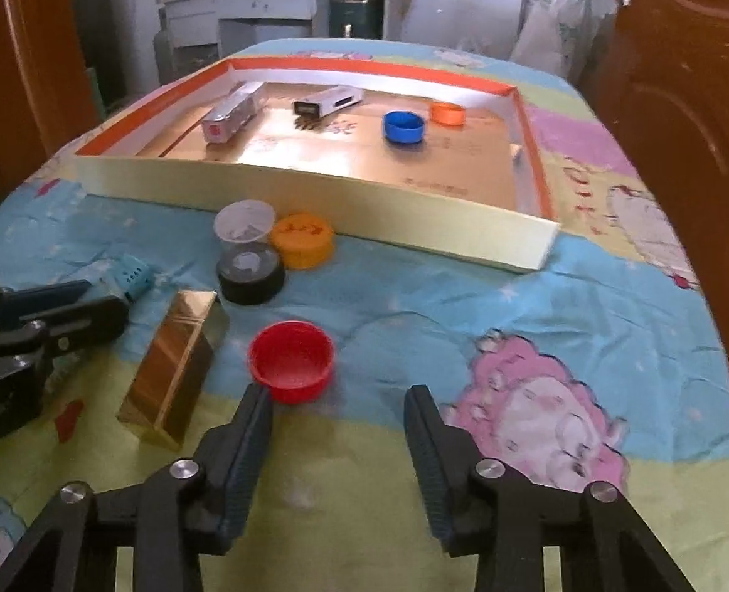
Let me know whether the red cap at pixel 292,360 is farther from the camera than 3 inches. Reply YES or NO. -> YES
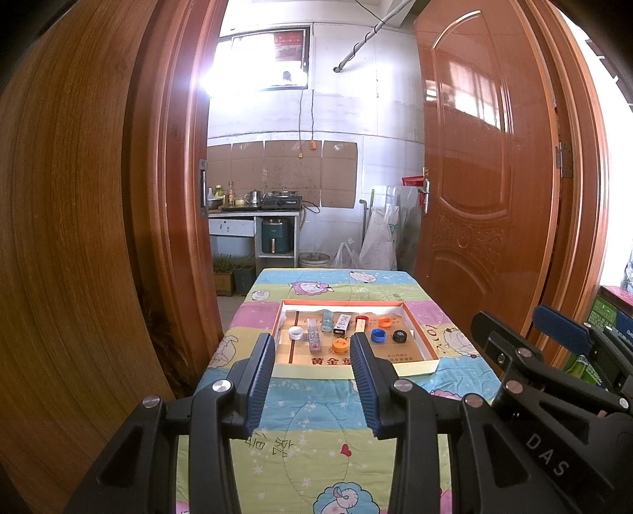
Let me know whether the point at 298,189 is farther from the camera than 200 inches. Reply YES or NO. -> NO
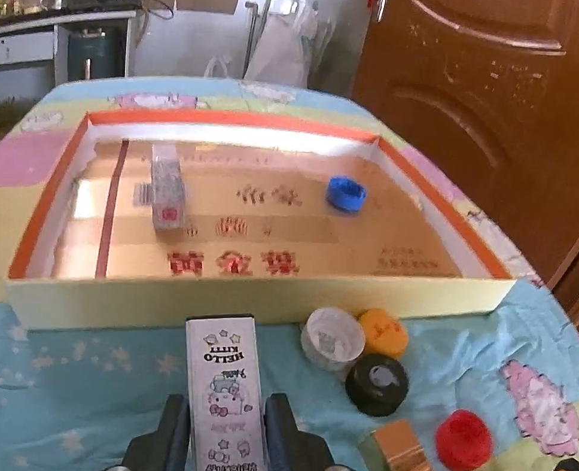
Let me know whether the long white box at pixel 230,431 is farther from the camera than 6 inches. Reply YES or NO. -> NO
